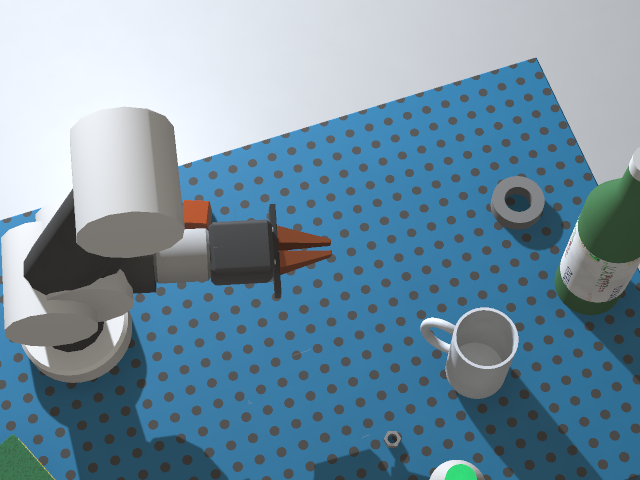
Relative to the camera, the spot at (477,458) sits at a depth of 4.1 feet.
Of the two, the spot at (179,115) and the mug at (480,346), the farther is the spot at (179,115).
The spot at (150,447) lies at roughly 4.2 feet from the camera.
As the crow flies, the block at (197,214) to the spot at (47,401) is 0.9 feet.
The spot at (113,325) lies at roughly 4.3 feet from the camera.
